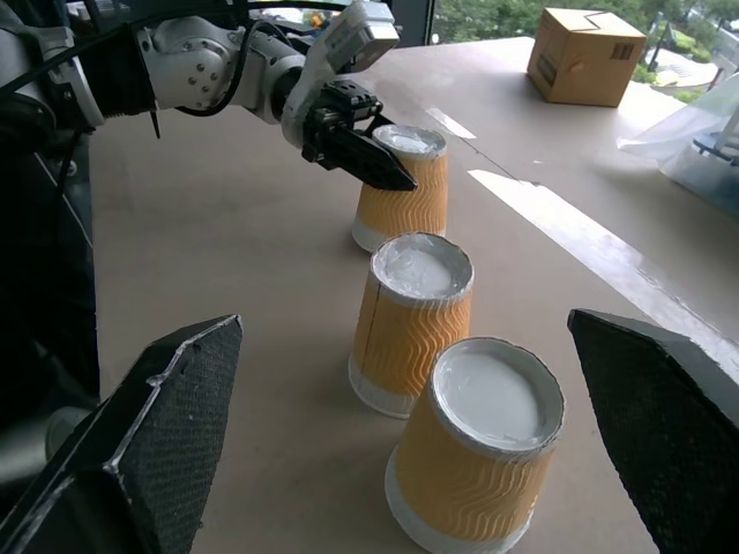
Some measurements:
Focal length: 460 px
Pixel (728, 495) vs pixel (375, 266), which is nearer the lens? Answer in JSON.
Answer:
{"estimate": "pixel (728, 495)"}
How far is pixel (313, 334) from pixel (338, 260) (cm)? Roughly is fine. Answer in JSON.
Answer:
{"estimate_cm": 8}
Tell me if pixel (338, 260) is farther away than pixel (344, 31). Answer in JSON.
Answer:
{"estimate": true}
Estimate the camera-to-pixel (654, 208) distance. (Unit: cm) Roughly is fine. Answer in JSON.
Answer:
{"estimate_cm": 44}
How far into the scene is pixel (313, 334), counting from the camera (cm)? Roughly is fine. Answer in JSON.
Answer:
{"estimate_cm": 30}
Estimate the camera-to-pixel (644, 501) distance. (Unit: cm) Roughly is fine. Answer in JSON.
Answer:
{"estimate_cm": 7}
